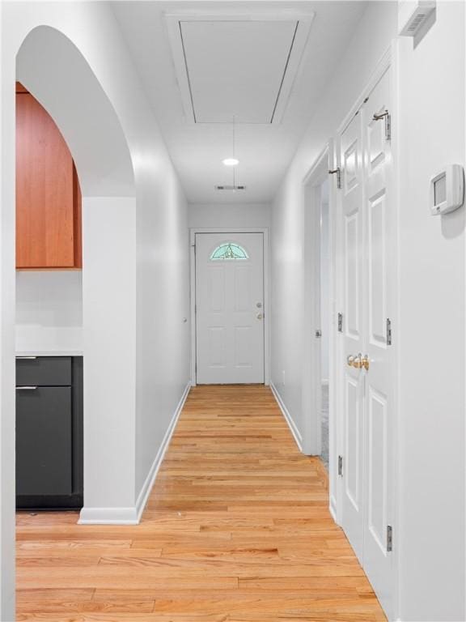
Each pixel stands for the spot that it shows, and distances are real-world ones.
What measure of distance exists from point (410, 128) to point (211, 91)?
1750 mm

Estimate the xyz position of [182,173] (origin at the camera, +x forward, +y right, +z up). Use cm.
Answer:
(492, -52, 141)

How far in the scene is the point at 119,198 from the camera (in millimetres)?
2596

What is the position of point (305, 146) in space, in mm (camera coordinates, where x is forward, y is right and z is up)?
(3627, 548, 1239)

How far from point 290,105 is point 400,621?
288cm

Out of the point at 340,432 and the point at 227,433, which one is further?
the point at 227,433

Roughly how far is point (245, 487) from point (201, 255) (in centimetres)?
400

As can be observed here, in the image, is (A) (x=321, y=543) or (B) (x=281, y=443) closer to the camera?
(A) (x=321, y=543)

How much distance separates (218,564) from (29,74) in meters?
2.20

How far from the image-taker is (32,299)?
2.95 metres

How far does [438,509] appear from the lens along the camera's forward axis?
1349 millimetres

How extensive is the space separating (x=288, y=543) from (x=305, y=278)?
1.94m

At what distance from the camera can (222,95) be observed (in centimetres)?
302

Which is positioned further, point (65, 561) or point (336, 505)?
point (336, 505)

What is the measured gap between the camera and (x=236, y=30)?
2277 mm

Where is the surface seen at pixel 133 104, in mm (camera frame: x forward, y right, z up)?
(2590, -540, 1112)

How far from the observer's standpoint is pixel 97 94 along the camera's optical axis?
2.02 m

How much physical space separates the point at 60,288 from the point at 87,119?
3.71 feet

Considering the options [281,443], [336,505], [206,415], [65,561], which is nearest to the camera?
[65,561]

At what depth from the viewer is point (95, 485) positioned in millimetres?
2607

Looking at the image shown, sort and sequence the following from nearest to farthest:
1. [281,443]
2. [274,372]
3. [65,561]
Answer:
1. [65,561]
2. [281,443]
3. [274,372]

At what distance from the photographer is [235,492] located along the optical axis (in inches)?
117

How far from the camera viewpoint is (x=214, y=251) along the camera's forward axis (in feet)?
21.6
